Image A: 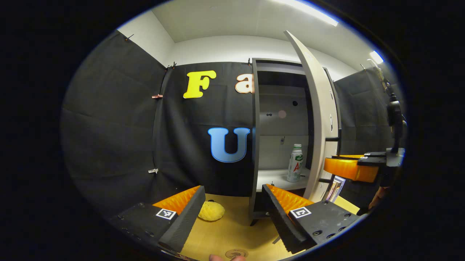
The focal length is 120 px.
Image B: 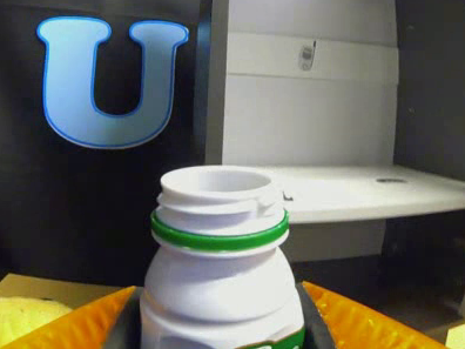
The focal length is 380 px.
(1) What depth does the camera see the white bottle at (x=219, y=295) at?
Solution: 102mm
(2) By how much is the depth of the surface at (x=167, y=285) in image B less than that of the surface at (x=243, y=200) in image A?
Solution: 656mm
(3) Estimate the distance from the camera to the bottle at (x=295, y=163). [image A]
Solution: 453mm
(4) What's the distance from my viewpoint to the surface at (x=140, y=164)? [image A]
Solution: 648mm
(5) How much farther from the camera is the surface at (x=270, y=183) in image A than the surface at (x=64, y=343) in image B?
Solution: 366mm
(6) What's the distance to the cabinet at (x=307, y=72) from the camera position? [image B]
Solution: 601mm
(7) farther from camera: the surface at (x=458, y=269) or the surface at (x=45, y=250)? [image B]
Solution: the surface at (x=45, y=250)
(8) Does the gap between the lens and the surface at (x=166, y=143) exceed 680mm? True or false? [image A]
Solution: true
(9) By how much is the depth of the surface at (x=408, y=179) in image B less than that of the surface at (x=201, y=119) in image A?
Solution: 387mm
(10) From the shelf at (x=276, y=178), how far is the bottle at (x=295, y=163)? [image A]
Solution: 140mm
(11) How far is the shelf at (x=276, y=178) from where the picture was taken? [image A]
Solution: 518mm
